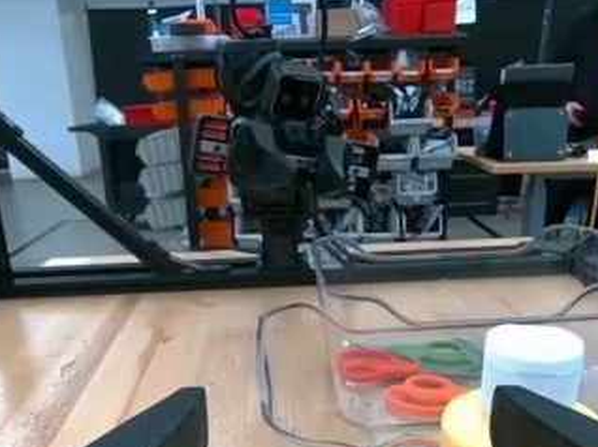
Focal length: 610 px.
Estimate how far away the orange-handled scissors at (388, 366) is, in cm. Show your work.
True span ≈ 6.7 cm
Opposite edges: (339, 366), (418, 366)
Span in pixels = 418 - 339 = 79 px
Distance from the camera = focal length × true span / span in pixels = 610 × 6.7 / 79 = 51.7 cm
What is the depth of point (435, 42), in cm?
213.9
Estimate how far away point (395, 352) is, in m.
0.548
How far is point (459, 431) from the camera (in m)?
0.181
